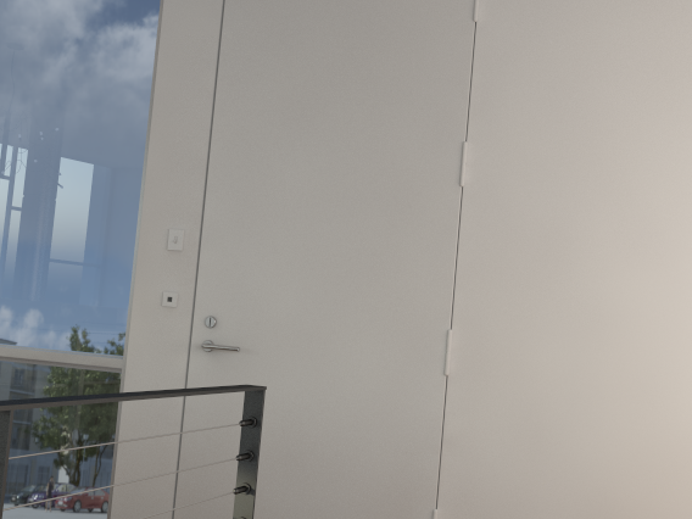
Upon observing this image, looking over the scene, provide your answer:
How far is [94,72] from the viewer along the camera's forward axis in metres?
3.94

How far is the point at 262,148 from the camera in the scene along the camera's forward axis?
3622 millimetres

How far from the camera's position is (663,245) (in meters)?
3.18

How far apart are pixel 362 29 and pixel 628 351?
1345 millimetres

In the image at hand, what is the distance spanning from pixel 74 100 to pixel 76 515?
1472 millimetres

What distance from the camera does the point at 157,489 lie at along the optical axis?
12.0 feet

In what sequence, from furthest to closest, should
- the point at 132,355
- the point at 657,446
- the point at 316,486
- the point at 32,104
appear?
the point at 32,104 > the point at 132,355 > the point at 316,486 > the point at 657,446

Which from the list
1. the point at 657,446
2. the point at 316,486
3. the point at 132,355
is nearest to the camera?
the point at 657,446

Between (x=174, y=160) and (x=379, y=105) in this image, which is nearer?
(x=379, y=105)

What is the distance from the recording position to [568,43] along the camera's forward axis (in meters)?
3.32

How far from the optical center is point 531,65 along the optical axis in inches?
132

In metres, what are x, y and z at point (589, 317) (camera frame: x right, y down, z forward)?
(0.74, 0.18, 3.23)

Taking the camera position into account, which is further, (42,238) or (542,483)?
(42,238)

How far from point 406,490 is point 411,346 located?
446 mm

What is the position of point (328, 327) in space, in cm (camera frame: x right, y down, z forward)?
(-6, 22, 349)

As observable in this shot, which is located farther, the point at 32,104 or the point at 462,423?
the point at 32,104

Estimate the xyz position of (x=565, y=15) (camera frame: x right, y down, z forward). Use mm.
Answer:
(687, -763, 3331)

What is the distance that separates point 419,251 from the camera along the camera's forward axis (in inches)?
134

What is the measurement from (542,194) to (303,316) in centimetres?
86

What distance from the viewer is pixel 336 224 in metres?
3.51

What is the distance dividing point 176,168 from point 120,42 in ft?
1.83

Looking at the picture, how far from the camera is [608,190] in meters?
3.24

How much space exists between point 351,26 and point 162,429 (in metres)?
1.48
